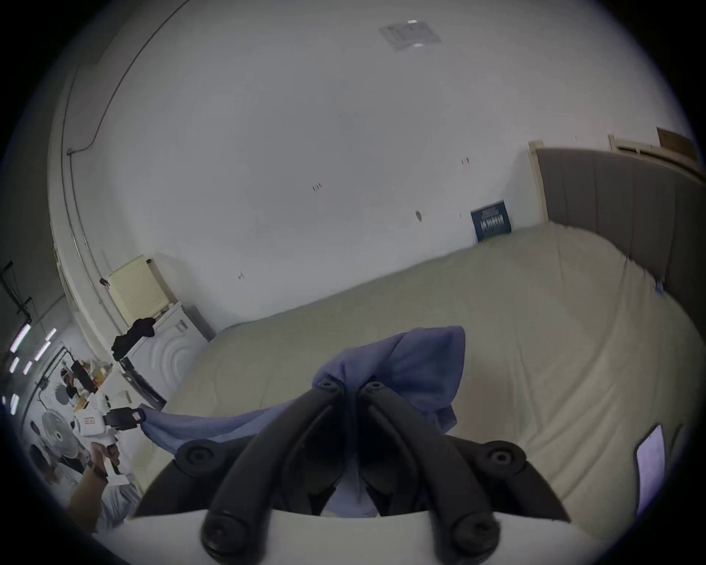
Between the surface at (279,244) and the surface at (179,351), the distance is 99.6 centimetres.
Going straight from the surface at (238,408) to the surface at (266,244) covers 73.5 centimetres.
The offset in depth of the surface at (436,201) relative to the surface at (529,270) is 30.3 centimetres.
The photo places the surface at (279,244) at a depth of 94.7 centimetres.
Measured from the camera, the farther of the surface at (238,408) and the surface at (179,351) is the surface at (179,351).
